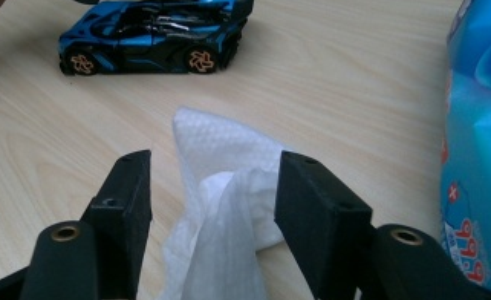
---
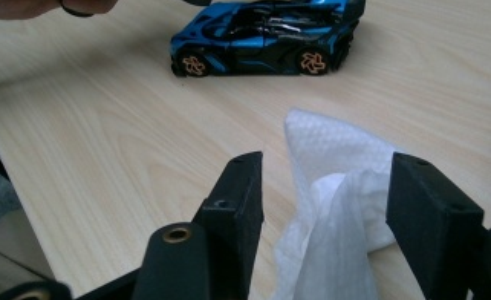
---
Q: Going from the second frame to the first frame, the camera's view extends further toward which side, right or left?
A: Right
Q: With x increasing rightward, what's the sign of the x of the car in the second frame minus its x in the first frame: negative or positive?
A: Positive
